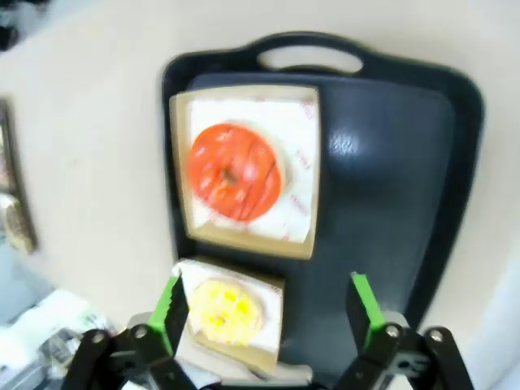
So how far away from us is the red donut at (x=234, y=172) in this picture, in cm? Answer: 25.6
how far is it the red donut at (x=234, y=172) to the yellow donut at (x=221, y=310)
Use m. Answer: 0.169
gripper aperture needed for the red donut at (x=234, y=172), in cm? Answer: 9.2
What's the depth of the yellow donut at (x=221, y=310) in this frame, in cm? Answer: 32.5
